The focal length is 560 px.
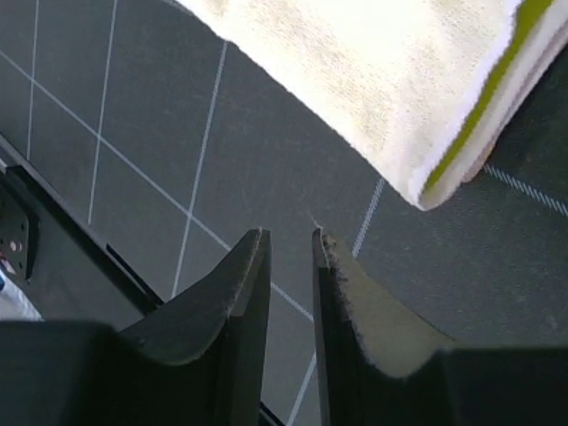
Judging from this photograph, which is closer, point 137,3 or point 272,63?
point 272,63

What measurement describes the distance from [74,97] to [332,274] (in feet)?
1.115

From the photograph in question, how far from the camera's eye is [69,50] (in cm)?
38.8

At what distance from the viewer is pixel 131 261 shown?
0.384 metres

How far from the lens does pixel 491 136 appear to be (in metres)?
0.180

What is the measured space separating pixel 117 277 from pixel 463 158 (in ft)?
0.949

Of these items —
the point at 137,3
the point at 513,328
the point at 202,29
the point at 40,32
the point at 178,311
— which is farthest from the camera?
the point at 40,32

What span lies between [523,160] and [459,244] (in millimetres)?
41

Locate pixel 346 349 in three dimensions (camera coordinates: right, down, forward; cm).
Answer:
(0.9, 1.9, 7.8)

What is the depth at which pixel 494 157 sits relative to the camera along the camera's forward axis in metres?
0.194

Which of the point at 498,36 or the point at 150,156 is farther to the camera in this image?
the point at 150,156

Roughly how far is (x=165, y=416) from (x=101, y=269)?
0.381 metres

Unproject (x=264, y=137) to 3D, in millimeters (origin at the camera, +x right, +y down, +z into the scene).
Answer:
(-10, -37, 272)

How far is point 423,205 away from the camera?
0.192 meters

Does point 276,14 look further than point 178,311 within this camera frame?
Yes

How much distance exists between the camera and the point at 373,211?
0.236 m

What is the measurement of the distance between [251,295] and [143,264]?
291mm

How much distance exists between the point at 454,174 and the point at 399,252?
0.055 meters

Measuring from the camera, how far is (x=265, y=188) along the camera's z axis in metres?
0.278

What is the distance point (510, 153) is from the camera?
0.622ft

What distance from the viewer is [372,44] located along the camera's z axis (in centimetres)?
19.8

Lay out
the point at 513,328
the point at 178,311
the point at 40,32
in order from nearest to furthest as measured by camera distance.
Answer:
the point at 178,311, the point at 513,328, the point at 40,32

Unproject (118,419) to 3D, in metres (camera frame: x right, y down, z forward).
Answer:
(-0.012, 0.015, 0.043)
